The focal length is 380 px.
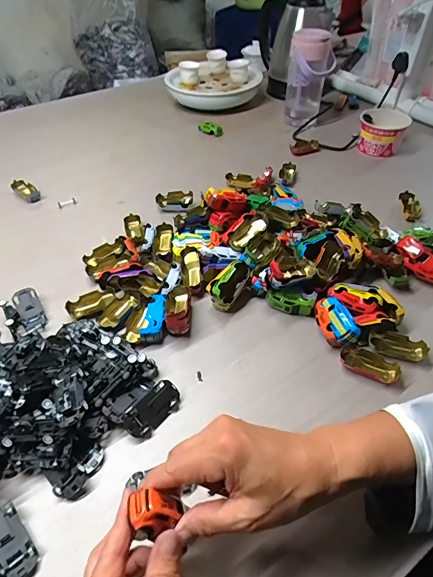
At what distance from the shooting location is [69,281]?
550 mm

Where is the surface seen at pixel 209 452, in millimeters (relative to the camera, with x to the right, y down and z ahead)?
(-5, 113, 260)

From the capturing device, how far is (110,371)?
41.3cm

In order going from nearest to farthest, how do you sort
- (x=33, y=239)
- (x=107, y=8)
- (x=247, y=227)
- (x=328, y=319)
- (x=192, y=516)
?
(x=192, y=516)
(x=328, y=319)
(x=247, y=227)
(x=33, y=239)
(x=107, y=8)

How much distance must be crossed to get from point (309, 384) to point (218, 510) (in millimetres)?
198

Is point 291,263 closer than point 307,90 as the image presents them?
Yes

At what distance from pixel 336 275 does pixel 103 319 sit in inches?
12.24

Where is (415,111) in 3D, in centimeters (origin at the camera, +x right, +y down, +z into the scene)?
(40.2, -35.9, 76.3)

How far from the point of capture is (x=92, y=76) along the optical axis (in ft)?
6.880

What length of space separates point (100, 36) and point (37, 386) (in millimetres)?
2167

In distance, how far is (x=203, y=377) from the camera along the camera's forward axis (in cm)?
43.7

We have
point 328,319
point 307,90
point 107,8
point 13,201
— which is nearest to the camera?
point 328,319

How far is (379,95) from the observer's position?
0.833m

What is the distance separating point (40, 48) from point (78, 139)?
5.225 feet

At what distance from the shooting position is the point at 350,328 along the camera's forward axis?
1.427 ft

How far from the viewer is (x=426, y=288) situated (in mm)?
509

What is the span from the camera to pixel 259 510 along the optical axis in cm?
25.2

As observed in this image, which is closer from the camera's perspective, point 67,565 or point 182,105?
point 67,565

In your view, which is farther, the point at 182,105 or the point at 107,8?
the point at 107,8

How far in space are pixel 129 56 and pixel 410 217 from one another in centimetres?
197.3

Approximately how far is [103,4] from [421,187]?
79.16 inches

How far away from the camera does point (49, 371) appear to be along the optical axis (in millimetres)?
400

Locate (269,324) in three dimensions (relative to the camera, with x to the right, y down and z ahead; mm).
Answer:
(67, 46, 483)
